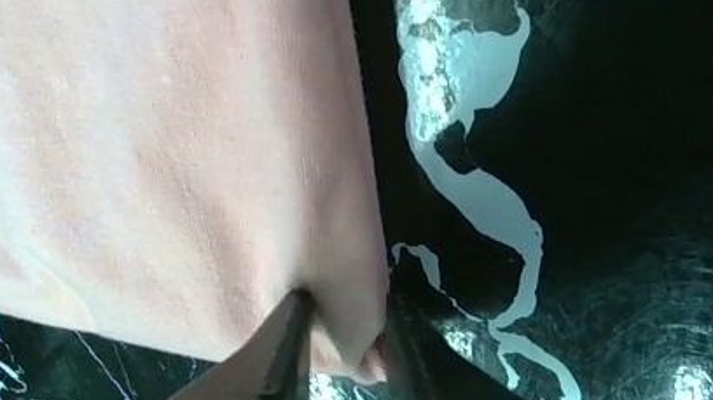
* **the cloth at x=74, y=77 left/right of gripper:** left
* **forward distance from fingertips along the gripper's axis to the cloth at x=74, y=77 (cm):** 3.8
